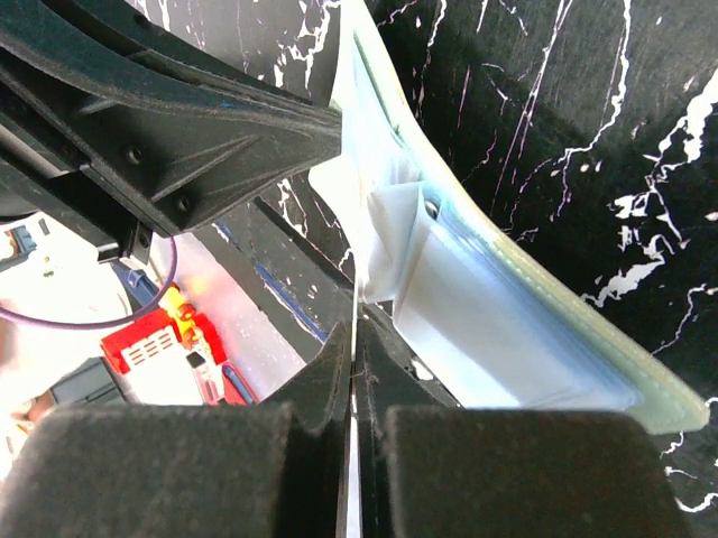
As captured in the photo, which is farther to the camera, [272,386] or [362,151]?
[272,386]

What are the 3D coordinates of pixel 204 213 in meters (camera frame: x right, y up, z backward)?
(-0.066, 0.026, -0.187)

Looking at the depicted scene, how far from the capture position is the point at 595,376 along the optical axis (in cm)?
12.2

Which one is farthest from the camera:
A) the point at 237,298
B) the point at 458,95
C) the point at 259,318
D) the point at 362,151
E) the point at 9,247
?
the point at 9,247

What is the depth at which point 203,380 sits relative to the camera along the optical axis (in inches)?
32.30

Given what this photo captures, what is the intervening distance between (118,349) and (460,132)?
609mm

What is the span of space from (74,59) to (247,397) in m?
0.545

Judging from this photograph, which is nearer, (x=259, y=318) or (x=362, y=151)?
(x=362, y=151)

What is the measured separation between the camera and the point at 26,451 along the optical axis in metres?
0.032

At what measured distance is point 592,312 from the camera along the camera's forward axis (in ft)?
0.399

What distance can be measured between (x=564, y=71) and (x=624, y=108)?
0.059 ft

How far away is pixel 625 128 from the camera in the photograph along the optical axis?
10.8cm

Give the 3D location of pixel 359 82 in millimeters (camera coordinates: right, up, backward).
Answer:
(0, 69, -158)

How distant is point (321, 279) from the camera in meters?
0.284

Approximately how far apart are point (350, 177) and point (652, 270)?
0.115 m

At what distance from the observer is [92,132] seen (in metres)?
0.142

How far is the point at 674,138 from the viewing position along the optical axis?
101mm
